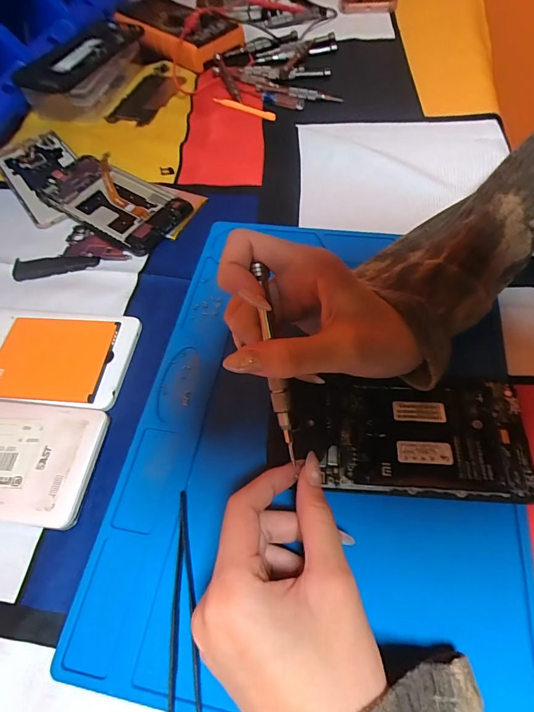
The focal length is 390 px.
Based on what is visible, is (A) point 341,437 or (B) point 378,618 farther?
(A) point 341,437

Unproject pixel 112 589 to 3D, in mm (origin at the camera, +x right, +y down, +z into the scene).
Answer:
(-82, 124, 205)

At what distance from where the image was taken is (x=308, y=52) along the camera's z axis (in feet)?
1.61

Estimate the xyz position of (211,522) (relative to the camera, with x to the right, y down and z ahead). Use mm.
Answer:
(-31, 94, 219)

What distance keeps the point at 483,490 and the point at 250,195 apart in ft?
0.99

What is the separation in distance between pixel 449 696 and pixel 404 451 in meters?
0.11

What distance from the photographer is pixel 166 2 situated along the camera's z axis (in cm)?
52.2

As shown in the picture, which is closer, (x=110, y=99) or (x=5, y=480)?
(x=5, y=480)

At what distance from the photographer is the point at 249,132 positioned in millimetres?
404

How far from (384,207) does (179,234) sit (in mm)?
200

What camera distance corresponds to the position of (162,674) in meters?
0.18

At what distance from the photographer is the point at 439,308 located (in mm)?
216

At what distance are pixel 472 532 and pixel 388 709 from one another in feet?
0.34

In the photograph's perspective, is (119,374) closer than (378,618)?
No

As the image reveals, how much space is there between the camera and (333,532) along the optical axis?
0.577 ft

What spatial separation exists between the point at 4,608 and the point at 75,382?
12.9 centimetres

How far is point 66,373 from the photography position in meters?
0.27

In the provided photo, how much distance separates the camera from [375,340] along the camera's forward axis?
7.49 inches

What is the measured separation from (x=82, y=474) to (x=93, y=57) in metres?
0.48

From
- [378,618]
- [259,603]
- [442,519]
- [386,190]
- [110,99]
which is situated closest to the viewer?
[259,603]

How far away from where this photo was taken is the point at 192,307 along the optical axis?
298 mm

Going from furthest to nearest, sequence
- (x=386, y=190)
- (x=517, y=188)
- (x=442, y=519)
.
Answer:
(x=386, y=190), (x=517, y=188), (x=442, y=519)

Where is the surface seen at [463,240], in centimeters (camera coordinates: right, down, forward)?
(12.4, -7.3, 24.4)
